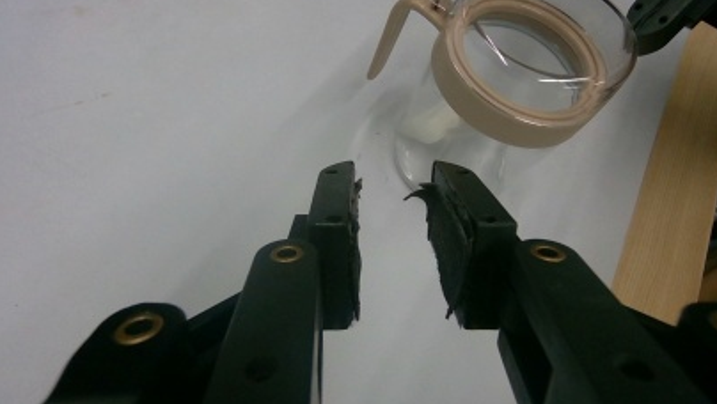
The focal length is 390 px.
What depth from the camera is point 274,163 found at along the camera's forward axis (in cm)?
23.2

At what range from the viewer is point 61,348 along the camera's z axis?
17.4 cm

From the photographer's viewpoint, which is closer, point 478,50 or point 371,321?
point 478,50

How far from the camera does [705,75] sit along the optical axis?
0.351 meters

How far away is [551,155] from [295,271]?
0.259m

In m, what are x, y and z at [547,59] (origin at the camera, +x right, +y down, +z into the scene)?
(0.096, -0.073, 0.193)

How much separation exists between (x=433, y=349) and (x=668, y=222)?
0.203 m

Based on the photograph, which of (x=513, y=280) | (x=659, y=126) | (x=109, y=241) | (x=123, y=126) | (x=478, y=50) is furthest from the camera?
(x=659, y=126)

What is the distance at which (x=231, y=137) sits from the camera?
234 mm

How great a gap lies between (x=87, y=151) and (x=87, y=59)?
0.067 m

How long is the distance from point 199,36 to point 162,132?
0.261ft

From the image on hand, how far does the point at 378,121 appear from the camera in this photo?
26.0 cm

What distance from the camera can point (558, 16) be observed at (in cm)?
18.6

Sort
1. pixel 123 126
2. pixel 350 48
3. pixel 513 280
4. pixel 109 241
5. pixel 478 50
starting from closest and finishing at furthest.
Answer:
1. pixel 513 280
2. pixel 478 50
3. pixel 109 241
4. pixel 123 126
5. pixel 350 48

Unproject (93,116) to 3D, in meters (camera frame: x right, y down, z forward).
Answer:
(-0.153, -0.050, 0.224)

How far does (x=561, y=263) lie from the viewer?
0.232 ft

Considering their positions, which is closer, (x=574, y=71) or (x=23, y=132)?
(x=574, y=71)

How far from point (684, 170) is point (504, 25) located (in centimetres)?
21.7

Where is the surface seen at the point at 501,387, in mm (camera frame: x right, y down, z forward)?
(75, 98, 200)

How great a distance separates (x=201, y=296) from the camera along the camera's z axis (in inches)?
7.62

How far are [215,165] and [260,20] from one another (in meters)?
0.123

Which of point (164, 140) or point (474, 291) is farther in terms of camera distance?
point (164, 140)

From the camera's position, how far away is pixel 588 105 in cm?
16.9
